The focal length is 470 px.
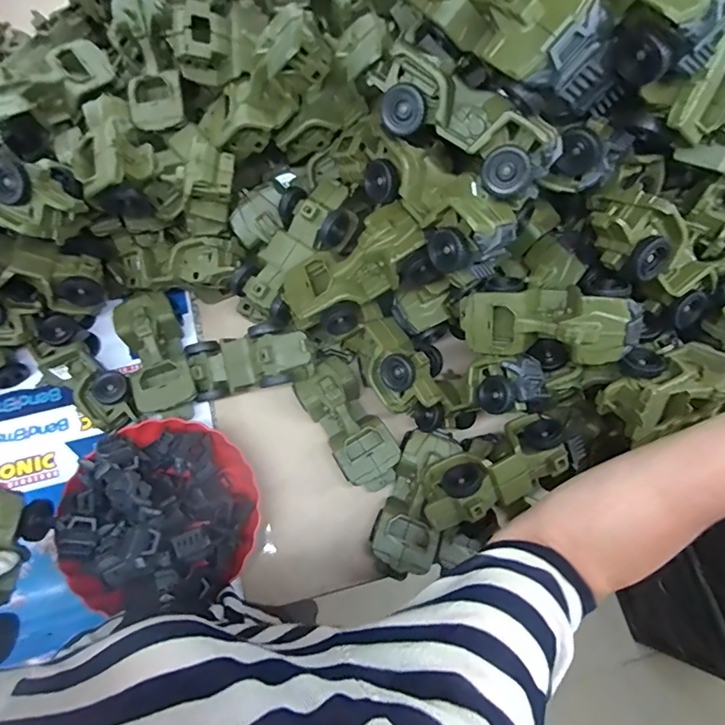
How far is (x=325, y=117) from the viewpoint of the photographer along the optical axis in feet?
1.82

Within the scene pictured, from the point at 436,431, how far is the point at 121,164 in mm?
497

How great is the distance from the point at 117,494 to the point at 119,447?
0.207 feet

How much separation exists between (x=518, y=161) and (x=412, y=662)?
1.336ft

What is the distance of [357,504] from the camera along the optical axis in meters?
0.66

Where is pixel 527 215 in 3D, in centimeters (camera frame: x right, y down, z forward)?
(18.9, -16.9, 53.8)

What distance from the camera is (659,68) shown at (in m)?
0.38

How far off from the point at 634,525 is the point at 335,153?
0.48 m

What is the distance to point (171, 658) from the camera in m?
0.26

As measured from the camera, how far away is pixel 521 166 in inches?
17.03

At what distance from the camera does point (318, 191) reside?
0.59 meters

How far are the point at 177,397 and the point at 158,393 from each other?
26mm

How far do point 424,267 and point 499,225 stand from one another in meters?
0.10

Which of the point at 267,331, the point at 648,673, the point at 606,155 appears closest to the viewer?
the point at 606,155

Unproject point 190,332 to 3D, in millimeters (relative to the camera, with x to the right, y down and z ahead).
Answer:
(-262, -45, 714)

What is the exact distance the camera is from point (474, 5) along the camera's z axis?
0.40 meters

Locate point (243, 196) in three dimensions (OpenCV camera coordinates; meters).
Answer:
(-0.153, -0.214, 0.604)

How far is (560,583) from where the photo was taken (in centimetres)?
31.6

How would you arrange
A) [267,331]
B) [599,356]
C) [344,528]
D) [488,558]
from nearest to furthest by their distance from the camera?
[488,558], [599,356], [267,331], [344,528]

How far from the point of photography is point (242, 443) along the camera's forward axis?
0.68 m

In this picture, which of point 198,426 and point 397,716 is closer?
point 397,716

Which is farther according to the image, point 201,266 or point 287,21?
point 201,266

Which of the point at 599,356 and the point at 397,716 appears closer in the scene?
the point at 397,716
